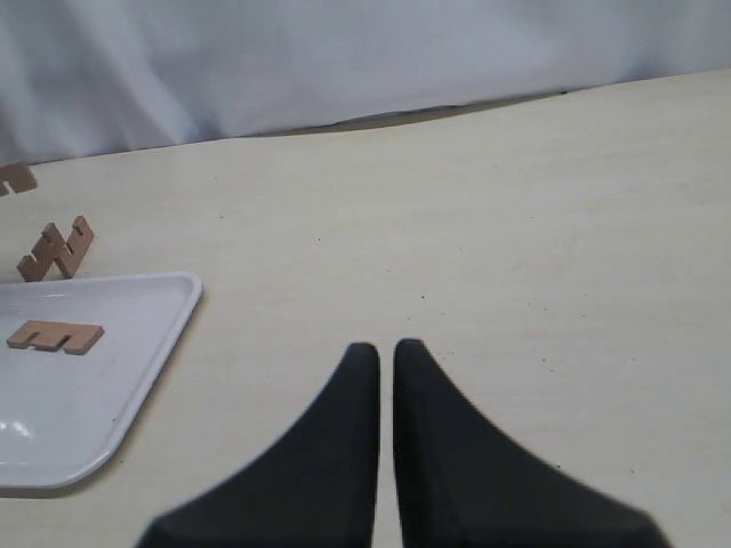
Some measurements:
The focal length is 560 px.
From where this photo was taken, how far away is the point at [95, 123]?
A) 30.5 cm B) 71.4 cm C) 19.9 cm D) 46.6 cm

B)

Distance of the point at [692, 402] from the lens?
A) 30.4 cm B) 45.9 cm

A)

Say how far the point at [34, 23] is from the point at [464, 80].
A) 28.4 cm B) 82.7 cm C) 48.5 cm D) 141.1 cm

C)

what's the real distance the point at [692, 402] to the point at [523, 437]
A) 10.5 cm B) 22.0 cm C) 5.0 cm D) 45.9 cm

A)

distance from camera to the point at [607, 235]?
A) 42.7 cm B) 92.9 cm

A)

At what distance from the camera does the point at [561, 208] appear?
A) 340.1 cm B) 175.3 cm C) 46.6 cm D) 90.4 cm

C)

